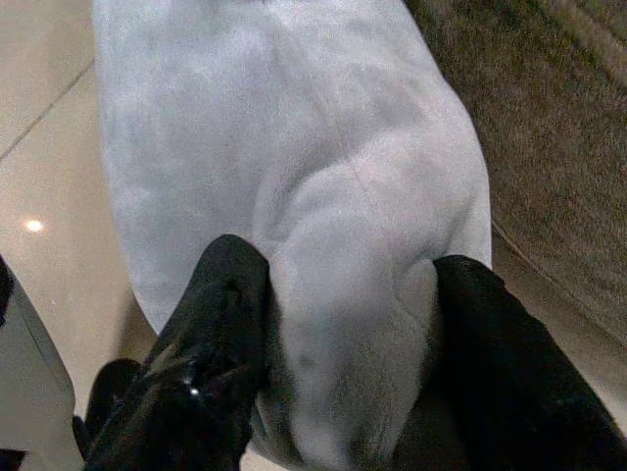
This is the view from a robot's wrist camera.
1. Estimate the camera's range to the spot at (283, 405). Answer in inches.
Looks like 3.0in.
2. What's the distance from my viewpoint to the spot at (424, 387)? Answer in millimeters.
75mm or so.
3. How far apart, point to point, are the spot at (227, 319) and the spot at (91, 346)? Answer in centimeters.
Around 48.4cm, point to point.
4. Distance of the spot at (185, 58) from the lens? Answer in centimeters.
10.6cm or so.
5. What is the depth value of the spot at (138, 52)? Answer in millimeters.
Estimated at 118mm.
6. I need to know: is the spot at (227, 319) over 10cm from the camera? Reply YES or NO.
NO
